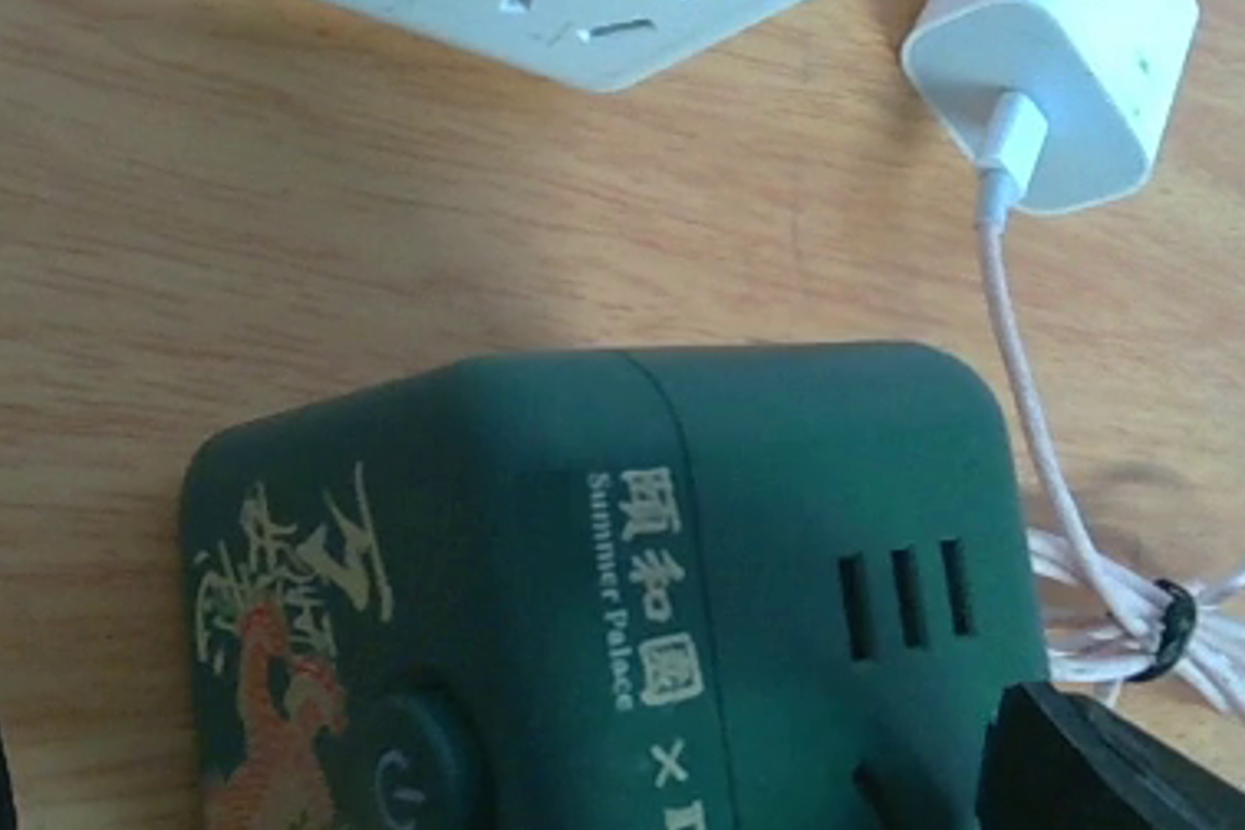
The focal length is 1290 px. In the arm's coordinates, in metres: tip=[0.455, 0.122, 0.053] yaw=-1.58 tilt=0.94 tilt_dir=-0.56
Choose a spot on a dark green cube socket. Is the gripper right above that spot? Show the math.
Dark green cube socket: pixel (597, 709)
Going straight down, the gripper lands at: (498, 759)
Gap right in the image ~ -0.004 m
Gap up in the image ~ 0.004 m
Image right, in the arm's axes = (cos(yaw), sin(yaw)) = (cos(-1.58), sin(-1.58)) = (-0.009, -1.000)
Image up, in the arm's axes = (-sin(yaw), cos(yaw)) = (1.000, -0.009)
Move = gap right * image right + gap up * image up = -0.004 * (-0.009, -1.000) + 0.004 * (1.000, -0.009) = (0.004, 0.004) m
Goal = tip + move = (0.455, 0.122) + (0.004, 0.004) = (0.459, 0.126) m
Distance to move = sqrt(0.004**2 + 0.004**2) = 0.006 m
Lined up (within 0.02 m)? 0.006 < 0.02, so yes
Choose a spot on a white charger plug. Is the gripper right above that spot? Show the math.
White charger plug: pixel (1055, 34)
Going straight down, the gripper lands at: (498, 759)
Gap right in the image ~ 0.110 m
Gap up in the image ~ 0.102 m
Image right, in the arm's axes = (cos(yaw), sin(yaw)) = (cos(-1.58), sin(-1.58)) = (-0.009, -1.000)
Image up, in the arm's axes = (-sin(yaw), cos(yaw)) = (1.000, -0.009)
Move = gap right * image right + gap up * image up = 0.110 * (-0.009, -1.000) + 0.102 * (1.000, -0.009) = (0.101, -0.111) m
Goal = tip + move = (0.455, 0.122) + (0.101, -0.111) = (0.556, 0.011) m
Distance to move = sqrt(0.101**2 + (-0.111)**2) = 0.150 m
Lined up (within 0.02 m)? 0.150 >= 0.02, so no
